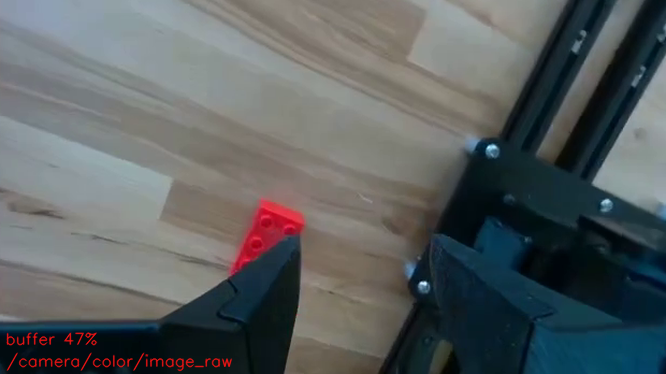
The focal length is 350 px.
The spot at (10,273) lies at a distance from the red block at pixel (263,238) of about 16.7 cm.
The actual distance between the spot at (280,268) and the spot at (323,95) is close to 17.0 cm.
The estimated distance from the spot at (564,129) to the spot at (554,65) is 5.1 cm.
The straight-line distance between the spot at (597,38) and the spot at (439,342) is 25.3 cm.
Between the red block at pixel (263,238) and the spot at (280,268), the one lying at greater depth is the red block at pixel (263,238).
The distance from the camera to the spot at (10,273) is 22.9 cm.
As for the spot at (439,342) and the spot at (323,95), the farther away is the spot at (439,342).
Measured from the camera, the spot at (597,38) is 24.8 cm away.
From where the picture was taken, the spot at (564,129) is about 26.1 cm away.
